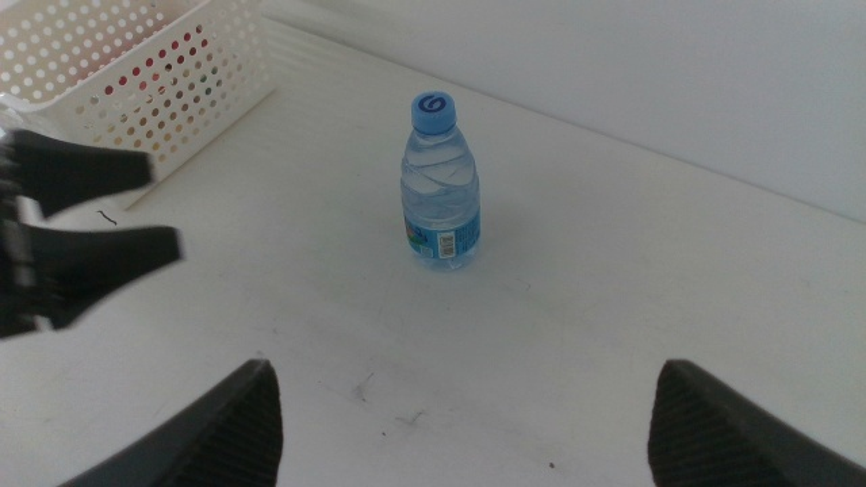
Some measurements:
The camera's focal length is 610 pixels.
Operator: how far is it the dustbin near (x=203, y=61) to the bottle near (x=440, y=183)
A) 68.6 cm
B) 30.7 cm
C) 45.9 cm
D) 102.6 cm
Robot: B
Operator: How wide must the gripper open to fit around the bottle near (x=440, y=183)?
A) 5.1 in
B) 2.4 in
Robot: B
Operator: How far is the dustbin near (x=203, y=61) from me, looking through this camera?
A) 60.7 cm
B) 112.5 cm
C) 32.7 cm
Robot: A
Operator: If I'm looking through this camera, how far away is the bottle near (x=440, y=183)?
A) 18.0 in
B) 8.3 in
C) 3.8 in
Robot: A
